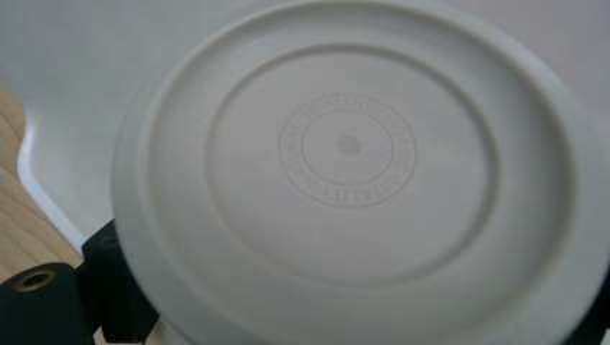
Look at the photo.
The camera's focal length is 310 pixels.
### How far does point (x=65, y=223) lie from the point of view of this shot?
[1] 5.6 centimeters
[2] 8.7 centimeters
2

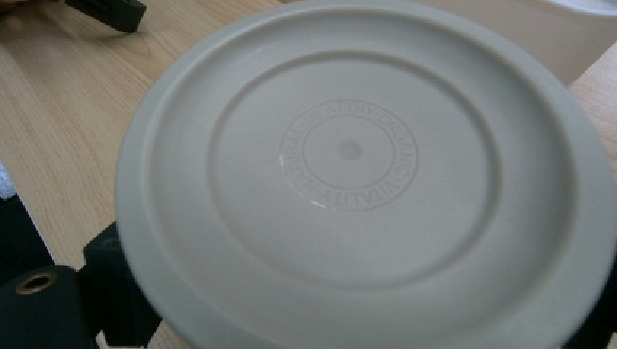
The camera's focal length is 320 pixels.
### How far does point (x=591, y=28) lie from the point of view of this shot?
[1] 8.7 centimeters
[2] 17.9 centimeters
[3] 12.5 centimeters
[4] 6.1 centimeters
3

